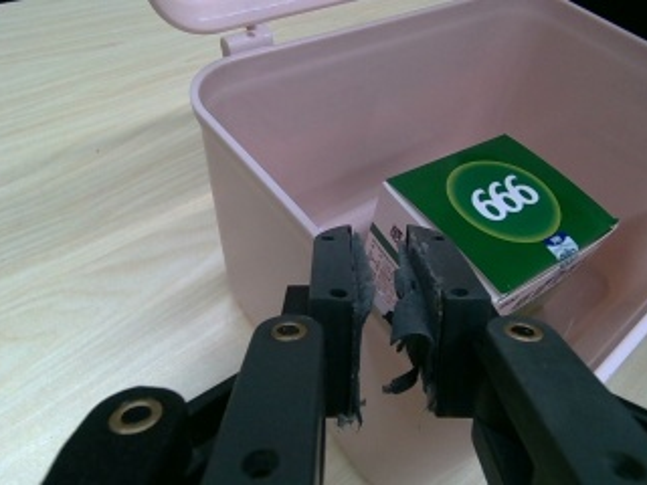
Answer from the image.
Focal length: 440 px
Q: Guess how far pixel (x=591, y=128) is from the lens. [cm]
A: 24.5 cm
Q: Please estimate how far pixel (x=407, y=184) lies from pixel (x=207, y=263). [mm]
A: 126 mm
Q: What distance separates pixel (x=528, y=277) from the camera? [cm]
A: 17.1 cm
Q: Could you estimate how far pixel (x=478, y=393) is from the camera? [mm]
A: 77 mm
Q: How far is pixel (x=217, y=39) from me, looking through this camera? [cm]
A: 41.7 cm
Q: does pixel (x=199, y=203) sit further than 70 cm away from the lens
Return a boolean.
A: False
